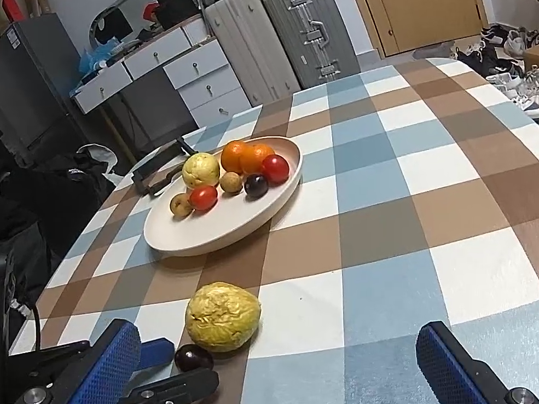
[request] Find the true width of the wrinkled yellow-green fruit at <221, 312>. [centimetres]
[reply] 5.0 centimeters
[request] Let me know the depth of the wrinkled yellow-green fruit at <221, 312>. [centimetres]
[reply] 22.1 centimeters
